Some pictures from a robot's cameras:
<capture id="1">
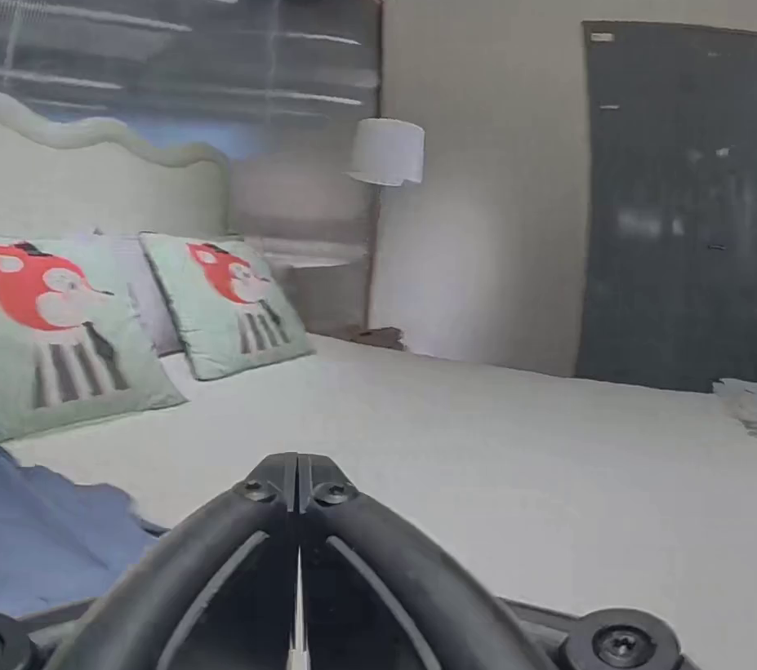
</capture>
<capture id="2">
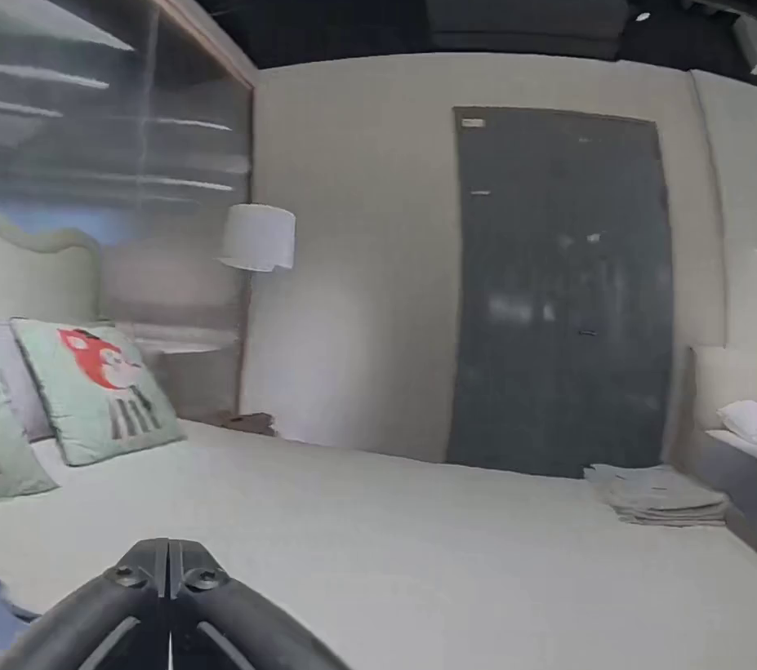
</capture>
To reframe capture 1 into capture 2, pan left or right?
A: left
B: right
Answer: B
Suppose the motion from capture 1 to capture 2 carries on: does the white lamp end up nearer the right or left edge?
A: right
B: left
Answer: B
